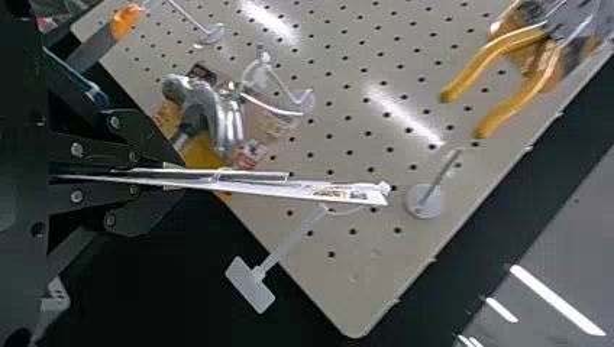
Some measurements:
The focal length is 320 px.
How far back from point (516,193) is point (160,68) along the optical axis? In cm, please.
Estimated 10.9 cm.
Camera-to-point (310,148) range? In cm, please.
33.6 cm, roughly.
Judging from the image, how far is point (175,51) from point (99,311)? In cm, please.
Straight line: 32.6 cm.
